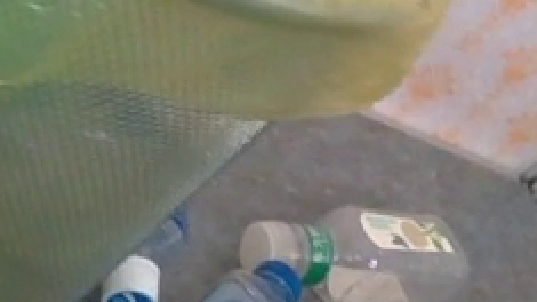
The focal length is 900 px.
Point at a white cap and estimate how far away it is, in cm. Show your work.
Pixel: (268, 239)
Endpoints: (241, 248), (305, 248)
Size in the image = 305 - 241 = 64 px
True size ~ 4.2 cm
Distance from the camera = focal length * true size / size in the image = 900 * 4.2 / 64 = 59.1 cm
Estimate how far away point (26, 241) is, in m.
0.302
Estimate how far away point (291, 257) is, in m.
0.566
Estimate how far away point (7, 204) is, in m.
0.280
